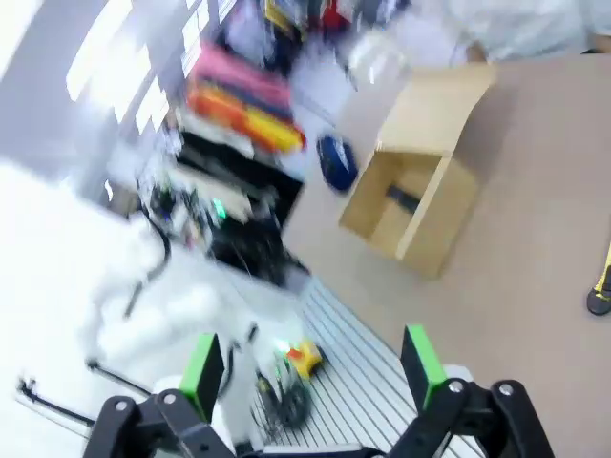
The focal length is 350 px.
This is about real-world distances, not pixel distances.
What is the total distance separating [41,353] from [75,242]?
0.67m

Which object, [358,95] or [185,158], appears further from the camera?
[185,158]

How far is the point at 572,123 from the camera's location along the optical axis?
0.39 metres

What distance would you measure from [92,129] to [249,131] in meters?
2.77

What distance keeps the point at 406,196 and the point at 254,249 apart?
2.29 metres

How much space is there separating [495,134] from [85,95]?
3.65m

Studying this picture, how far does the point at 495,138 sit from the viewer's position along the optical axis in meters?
0.52

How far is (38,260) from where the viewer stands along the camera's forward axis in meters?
1.53

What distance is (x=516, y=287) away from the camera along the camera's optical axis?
0.40m

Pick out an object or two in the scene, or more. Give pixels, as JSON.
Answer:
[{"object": "box", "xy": [413, 193]}]

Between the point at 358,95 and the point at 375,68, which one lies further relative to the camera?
the point at 375,68

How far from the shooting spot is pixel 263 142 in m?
2.04

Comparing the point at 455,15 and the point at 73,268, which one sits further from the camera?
the point at 73,268

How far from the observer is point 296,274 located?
3.06 meters

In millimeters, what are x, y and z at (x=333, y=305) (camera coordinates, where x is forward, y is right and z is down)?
(999, 80, 203)

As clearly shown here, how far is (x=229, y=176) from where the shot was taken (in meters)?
2.09

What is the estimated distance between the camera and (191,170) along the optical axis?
2018mm

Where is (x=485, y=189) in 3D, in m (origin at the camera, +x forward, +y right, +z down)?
(0.513, 0.295, -0.078)
